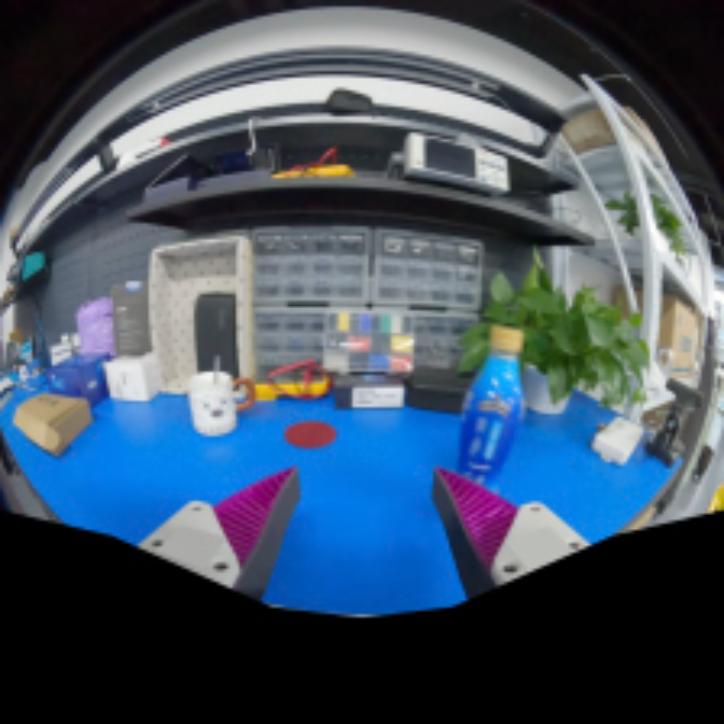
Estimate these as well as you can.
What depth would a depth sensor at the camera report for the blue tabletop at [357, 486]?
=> 35 cm
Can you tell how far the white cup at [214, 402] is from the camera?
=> 41 cm
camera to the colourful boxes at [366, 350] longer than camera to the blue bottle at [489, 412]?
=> yes
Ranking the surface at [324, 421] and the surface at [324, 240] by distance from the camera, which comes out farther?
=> the surface at [324, 240]
